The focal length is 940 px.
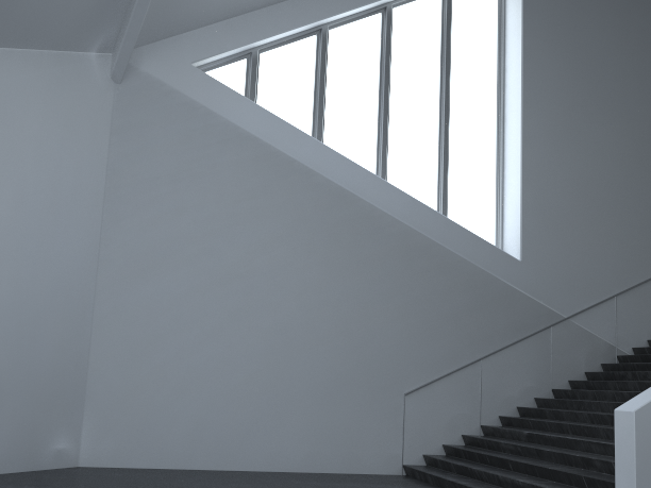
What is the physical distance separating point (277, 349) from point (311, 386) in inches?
32.1

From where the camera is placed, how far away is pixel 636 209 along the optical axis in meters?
18.5

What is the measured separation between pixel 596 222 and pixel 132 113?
903 centimetres

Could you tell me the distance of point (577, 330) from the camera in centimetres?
1748

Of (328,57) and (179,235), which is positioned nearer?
(179,235)

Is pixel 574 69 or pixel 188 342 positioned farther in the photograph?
pixel 574 69

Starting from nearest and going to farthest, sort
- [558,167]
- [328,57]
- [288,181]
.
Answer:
[288,181], [328,57], [558,167]

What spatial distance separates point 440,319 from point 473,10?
608 centimetres

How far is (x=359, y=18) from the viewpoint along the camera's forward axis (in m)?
16.7

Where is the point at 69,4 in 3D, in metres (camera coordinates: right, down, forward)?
(-3.33, -3.12, 11.96)

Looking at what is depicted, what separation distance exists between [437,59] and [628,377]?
6444 millimetres

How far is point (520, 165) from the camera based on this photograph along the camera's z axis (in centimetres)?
1734

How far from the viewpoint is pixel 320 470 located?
48.4 feet

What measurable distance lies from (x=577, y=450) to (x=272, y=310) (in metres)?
4.77

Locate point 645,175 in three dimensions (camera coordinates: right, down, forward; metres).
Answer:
(6.14, -1.33, 18.73)

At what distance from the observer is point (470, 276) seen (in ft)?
54.2

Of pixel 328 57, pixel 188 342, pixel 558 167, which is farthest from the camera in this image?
pixel 558 167

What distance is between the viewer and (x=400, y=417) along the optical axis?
1554 cm

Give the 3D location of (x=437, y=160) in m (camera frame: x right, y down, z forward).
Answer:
(2.01, -1.52, 17.17)

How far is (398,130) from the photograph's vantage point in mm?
16891

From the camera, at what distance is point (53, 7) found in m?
11.7

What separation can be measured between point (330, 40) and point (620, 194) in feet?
20.9

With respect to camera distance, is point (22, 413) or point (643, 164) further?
point (643, 164)
